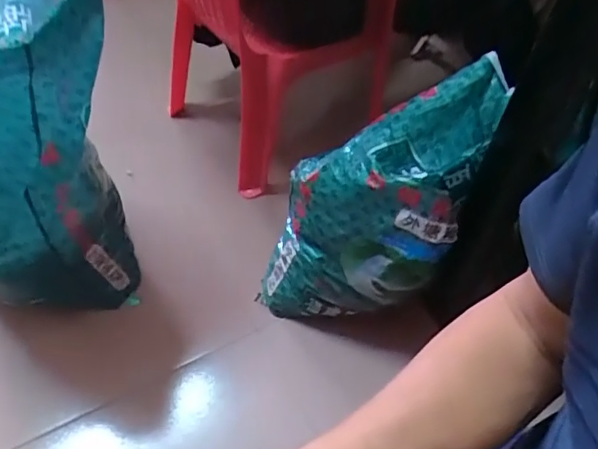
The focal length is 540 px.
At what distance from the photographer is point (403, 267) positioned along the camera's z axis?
0.81 metres

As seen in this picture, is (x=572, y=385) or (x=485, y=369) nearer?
(x=572, y=385)

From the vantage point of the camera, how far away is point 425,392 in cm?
37.1

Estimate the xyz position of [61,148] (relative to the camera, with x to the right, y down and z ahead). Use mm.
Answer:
(-333, -107, 763)

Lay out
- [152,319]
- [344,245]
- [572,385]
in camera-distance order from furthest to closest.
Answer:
1. [152,319]
2. [344,245]
3. [572,385]

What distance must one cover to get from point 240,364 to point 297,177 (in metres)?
0.36

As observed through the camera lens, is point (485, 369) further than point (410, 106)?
No

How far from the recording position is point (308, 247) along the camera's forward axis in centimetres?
89.3

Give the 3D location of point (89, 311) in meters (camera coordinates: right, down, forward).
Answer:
(-0.392, 0.162, 1.013)

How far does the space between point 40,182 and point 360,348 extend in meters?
0.61

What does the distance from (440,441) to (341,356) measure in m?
0.67

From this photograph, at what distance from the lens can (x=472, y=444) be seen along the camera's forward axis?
36.1 centimetres

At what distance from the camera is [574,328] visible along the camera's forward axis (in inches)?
10.27

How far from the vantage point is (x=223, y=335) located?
0.97m

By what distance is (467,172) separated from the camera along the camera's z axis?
749 mm

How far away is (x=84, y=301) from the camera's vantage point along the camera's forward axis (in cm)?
97.7

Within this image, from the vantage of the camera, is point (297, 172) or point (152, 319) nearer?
point (297, 172)

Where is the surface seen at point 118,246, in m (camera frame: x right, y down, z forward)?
(-0.327, 0.041, 0.985)

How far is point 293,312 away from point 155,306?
0.963 ft

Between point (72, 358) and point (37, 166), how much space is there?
1.645 feet

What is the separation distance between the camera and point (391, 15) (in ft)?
3.25

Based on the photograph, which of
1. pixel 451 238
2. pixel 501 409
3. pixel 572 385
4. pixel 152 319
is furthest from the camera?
pixel 152 319

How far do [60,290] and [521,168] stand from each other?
0.76 meters
